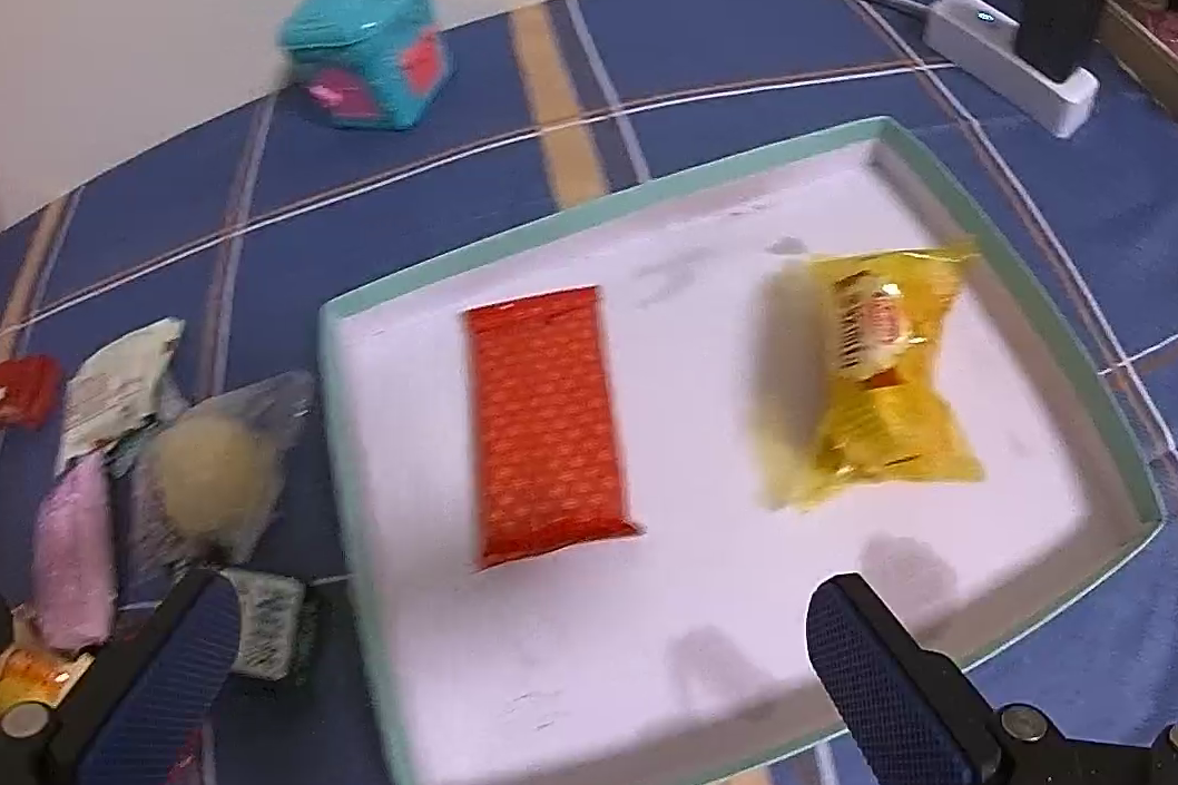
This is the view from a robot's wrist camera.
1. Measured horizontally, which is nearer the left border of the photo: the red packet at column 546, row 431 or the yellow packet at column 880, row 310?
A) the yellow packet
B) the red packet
B
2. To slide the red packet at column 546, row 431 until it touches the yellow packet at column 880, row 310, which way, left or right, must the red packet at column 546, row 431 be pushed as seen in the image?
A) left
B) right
B
